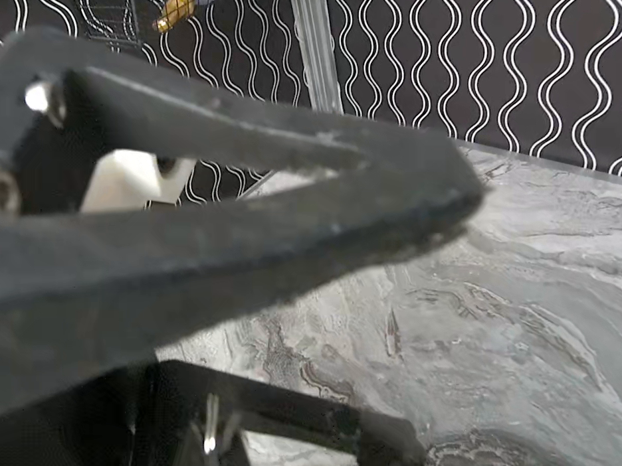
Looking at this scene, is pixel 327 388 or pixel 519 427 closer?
pixel 519 427

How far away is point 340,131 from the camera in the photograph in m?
0.07

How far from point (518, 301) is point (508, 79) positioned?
11.22 inches

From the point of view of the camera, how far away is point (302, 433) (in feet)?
0.42

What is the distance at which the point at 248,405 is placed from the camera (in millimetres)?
131

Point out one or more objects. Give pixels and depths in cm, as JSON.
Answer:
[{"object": "key", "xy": [208, 426], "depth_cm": 9.0}]

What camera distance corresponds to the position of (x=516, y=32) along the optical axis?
579 mm

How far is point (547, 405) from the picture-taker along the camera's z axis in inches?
15.84

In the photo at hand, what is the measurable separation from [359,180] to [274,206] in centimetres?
1.3

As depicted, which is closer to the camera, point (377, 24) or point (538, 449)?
point (538, 449)

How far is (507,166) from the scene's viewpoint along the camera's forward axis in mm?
612

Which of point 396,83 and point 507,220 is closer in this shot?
point 507,220

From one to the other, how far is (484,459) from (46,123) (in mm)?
393

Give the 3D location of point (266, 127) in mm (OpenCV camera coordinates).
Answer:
(-7, -16, 71)

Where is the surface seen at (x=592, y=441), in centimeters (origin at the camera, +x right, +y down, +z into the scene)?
(19.1, 13.6, 38.1)

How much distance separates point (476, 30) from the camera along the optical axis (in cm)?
60.4

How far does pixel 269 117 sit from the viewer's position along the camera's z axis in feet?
0.24

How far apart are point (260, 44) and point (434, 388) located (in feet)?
1.66
